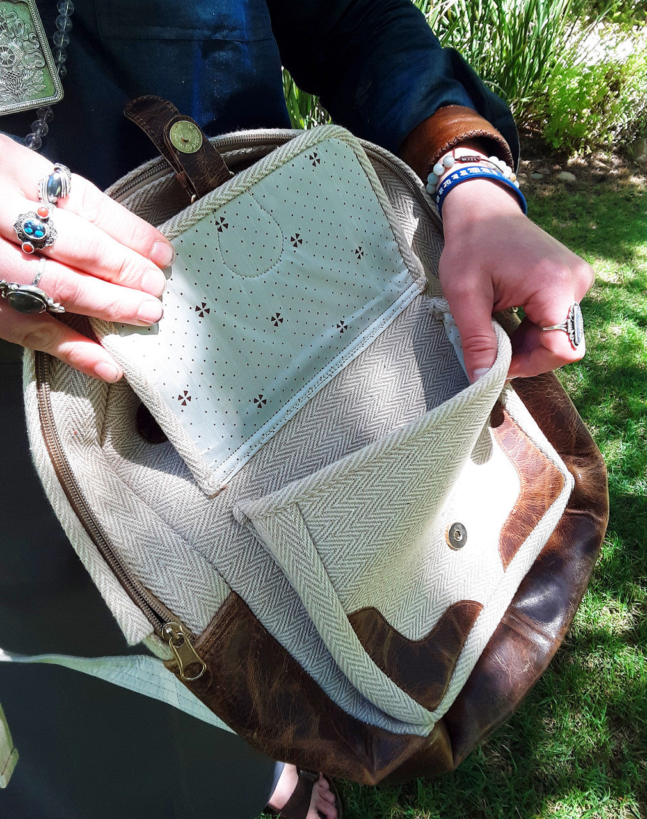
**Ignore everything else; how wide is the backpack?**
Probably around 0.299 meters.

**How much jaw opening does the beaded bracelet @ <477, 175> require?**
Approximately 0.053 meters.

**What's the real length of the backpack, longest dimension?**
I make the backpack about 0.426 meters.

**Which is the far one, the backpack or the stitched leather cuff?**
The stitched leather cuff is further away.

